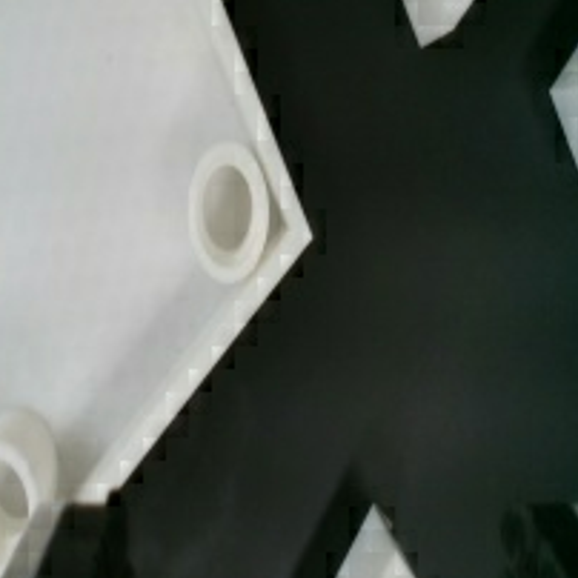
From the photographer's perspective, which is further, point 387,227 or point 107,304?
point 387,227

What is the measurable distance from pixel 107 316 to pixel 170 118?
0.057 m

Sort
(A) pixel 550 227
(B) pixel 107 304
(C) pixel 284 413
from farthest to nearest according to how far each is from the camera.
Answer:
(A) pixel 550 227 > (C) pixel 284 413 > (B) pixel 107 304

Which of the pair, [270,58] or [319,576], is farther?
[319,576]

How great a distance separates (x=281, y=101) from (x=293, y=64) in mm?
11

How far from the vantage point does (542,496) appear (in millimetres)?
256

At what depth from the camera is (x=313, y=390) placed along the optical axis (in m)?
0.226

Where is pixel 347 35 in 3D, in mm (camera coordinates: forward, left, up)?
(217, -28, 68)

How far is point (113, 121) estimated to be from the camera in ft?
0.648

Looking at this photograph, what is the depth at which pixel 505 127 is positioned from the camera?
0.235 meters

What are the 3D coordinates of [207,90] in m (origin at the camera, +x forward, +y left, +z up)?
(0.203, 0.037, 0.050)

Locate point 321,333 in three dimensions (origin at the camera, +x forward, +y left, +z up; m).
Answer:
(0.225, -0.016, -0.012)

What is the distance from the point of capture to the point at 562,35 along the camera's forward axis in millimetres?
238

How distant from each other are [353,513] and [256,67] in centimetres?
13.5

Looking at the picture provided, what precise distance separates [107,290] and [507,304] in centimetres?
20.2

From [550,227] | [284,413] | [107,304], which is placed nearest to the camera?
[107,304]

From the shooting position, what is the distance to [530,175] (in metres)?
0.240

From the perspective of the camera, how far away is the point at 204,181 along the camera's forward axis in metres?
0.185

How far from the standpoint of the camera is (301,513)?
0.229 m

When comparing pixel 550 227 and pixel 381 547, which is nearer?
pixel 381 547

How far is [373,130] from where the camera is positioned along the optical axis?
0.731 ft

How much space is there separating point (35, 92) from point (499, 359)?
9.30 inches

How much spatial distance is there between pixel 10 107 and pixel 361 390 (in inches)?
6.91
